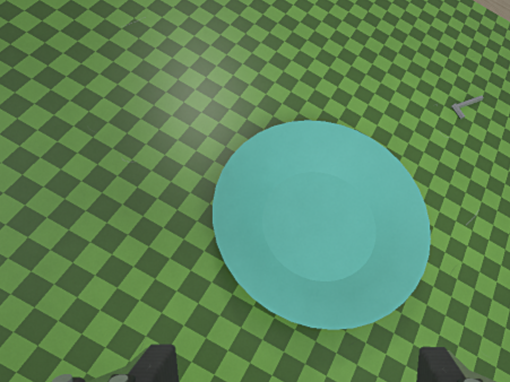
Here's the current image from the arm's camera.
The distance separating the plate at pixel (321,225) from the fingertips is 14cm.
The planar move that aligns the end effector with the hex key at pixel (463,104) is 14cm right and 11cm up.
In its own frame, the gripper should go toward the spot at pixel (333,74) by 3cm right and 13cm up.
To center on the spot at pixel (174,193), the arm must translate left.
